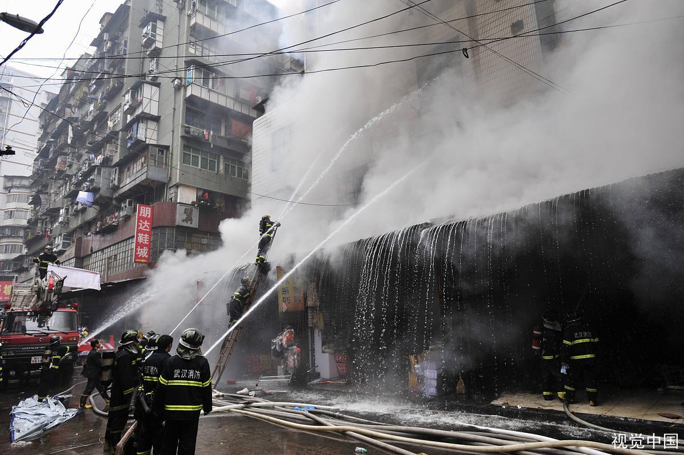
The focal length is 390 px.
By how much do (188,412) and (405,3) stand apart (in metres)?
15.4

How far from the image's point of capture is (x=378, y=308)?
1006cm

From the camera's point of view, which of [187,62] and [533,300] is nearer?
[533,300]

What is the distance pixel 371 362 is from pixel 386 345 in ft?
2.19

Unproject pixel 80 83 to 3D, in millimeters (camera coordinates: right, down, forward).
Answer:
(-28414, -15648, 41906)

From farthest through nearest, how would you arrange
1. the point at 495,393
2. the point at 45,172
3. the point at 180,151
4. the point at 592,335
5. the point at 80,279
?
1. the point at 45,172
2. the point at 180,151
3. the point at 80,279
4. the point at 495,393
5. the point at 592,335

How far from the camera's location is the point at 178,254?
973 inches

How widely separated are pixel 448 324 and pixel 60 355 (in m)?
9.78

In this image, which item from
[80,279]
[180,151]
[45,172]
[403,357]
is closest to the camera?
[403,357]

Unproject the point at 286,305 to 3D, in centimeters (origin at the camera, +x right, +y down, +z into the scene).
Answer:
(-159, 227, 1115)

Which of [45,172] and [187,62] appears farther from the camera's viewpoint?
[45,172]

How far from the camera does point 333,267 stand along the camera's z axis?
10375 millimetres

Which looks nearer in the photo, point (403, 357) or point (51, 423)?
point (51, 423)

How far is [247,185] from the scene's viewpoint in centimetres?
3017

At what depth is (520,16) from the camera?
1138cm

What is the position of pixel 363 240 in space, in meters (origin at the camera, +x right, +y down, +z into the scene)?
(0.54, 0.34, 9.78)

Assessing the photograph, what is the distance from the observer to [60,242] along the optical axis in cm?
3866

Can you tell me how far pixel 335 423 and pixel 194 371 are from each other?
2.65 meters

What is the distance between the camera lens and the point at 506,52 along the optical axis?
11.6 m

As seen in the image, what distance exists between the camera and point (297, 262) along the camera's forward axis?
11.3m

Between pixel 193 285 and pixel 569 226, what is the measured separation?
15.4 meters

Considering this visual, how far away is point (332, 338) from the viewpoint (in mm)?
10969

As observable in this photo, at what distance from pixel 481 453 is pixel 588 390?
3349 mm
